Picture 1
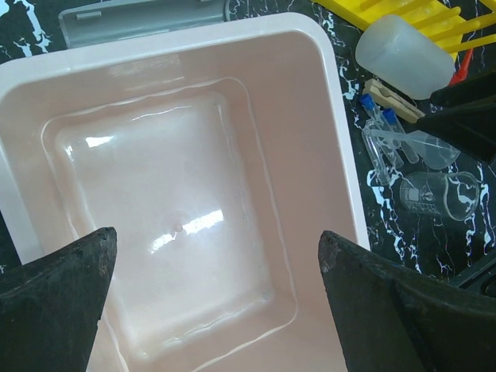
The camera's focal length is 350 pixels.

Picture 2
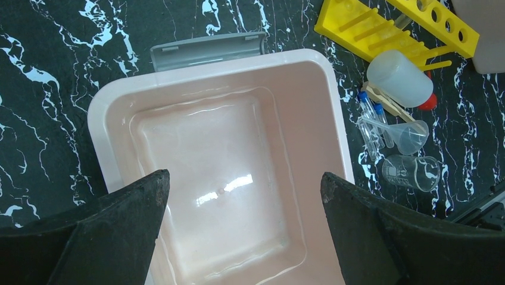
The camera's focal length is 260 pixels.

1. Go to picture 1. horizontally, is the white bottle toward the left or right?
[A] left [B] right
B
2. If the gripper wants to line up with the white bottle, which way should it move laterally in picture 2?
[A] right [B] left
A
